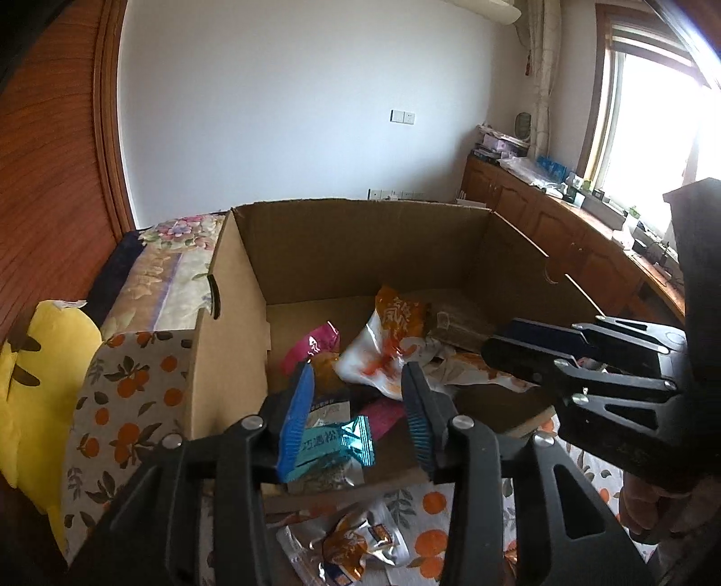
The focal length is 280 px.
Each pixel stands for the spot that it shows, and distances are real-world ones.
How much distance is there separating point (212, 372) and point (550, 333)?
18.6cm

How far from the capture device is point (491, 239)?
0.309 metres

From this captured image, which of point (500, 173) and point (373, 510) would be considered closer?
point (373, 510)

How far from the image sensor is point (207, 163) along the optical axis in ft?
4.749

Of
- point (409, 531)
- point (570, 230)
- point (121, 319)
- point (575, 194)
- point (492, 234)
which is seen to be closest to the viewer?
point (409, 531)

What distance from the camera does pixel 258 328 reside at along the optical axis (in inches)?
9.60

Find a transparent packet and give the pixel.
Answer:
(349, 548)

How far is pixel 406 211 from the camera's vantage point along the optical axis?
278 millimetres

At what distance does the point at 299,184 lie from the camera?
1731 mm

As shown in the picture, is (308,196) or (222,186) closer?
(222,186)

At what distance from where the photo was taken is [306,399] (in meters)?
0.105

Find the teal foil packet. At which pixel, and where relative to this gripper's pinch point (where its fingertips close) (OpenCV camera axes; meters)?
(336, 444), offset (-0.014, 0.057, 0.027)

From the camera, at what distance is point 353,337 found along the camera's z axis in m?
0.288

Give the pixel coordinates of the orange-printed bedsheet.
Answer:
(126,406)

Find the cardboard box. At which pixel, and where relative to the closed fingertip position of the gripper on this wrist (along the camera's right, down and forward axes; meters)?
[361,244], offset (0.003, -0.094, 0.160)

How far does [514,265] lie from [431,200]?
194.9cm

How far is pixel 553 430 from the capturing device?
214 millimetres

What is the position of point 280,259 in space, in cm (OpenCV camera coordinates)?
(-8.0, -4.1, 27.6)

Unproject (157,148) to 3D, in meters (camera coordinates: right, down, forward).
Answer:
(-1.312, -0.980, 1.241)

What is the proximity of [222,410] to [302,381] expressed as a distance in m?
0.054

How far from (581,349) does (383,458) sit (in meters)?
0.164
